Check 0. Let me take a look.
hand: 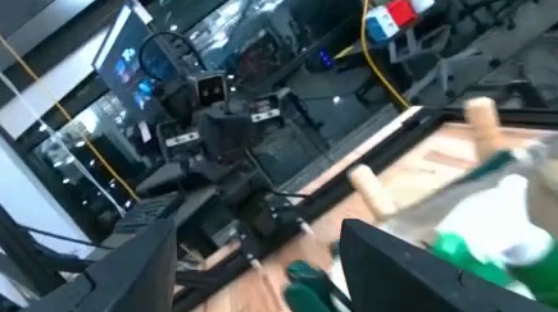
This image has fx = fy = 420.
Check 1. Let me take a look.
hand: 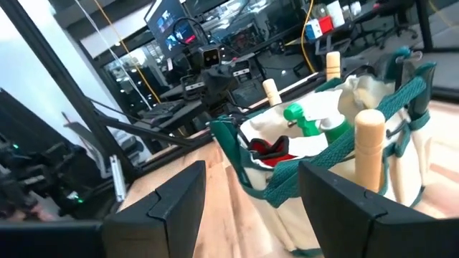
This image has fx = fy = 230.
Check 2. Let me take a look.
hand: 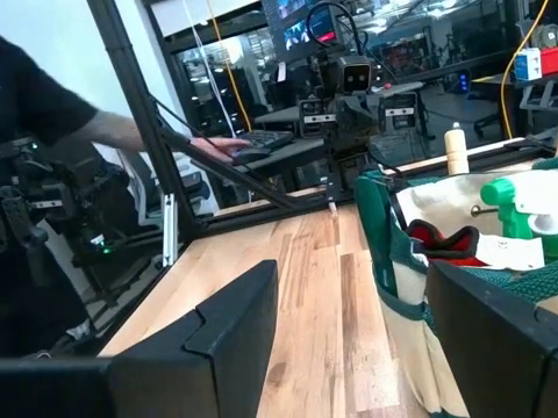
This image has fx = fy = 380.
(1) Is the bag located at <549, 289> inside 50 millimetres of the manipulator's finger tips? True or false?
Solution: false
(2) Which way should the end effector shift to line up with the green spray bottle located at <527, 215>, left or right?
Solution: right
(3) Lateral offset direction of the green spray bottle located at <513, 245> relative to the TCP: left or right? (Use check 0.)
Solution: right
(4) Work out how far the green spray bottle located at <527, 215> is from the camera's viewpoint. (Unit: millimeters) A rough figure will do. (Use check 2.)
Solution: approx. 226 millimetres
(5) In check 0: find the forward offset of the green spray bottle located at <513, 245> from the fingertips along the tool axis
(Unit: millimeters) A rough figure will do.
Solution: approx. 88 millimetres
